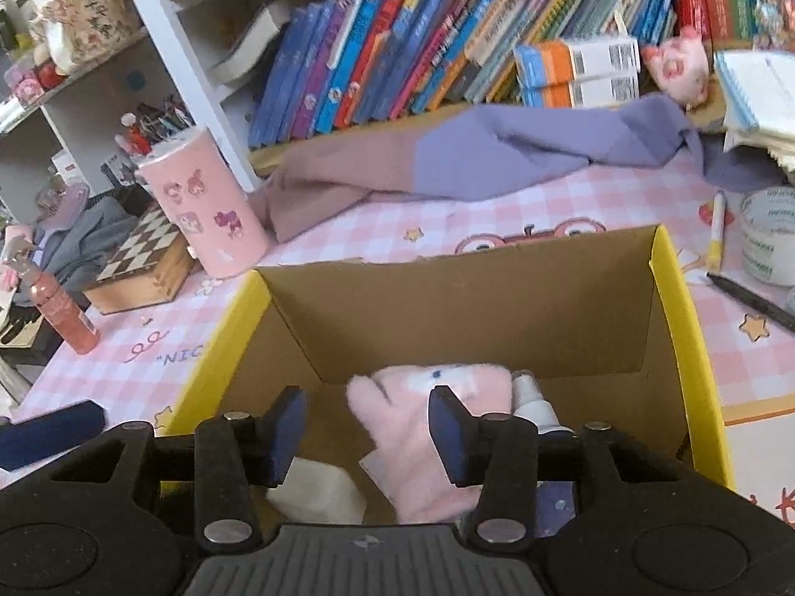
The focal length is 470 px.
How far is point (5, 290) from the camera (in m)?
0.71
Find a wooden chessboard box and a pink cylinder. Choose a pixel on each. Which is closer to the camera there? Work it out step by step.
Wooden chessboard box: at (145, 271), depth ≈ 51.4 cm
Pink cylinder: at (193, 187), depth ≈ 45.9 cm
Compare the depths: 45.9 < 51.4
Closer: pink cylinder
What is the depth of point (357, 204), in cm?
55.7
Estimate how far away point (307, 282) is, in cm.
28.3
